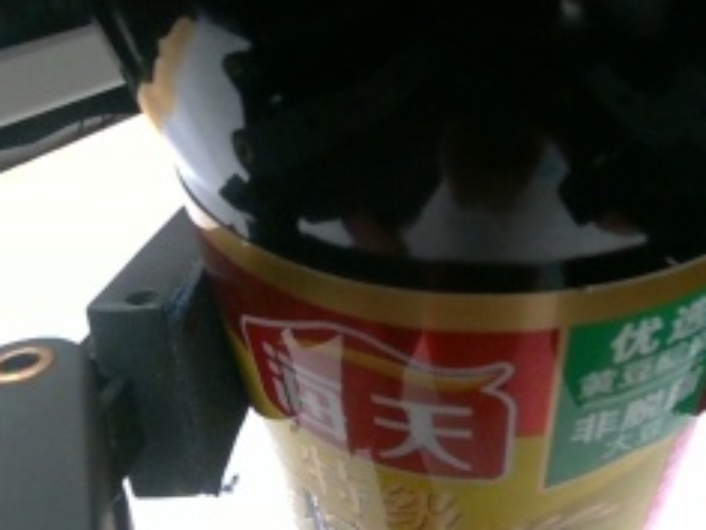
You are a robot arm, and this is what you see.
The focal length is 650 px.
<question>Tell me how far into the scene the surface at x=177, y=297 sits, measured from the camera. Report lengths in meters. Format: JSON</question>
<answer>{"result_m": 0.082}</answer>
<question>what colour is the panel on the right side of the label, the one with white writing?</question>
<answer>that panel is green.</answer>
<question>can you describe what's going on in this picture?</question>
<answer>a shiny bottle of dark liquid fills most of the view, with a colourful label covered in chinese characters. part of a dark gripper is next to it on the left. the image is a bit blurry and the background is very bright.</answer>
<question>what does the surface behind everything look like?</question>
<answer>a bright, washed-out white surface</answer>
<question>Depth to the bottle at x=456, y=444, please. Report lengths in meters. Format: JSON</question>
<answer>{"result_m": 0.071}</answer>
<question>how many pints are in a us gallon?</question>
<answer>8 pints</answer>
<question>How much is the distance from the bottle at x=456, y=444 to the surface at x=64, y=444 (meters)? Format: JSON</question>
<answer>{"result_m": 0.040}</answer>
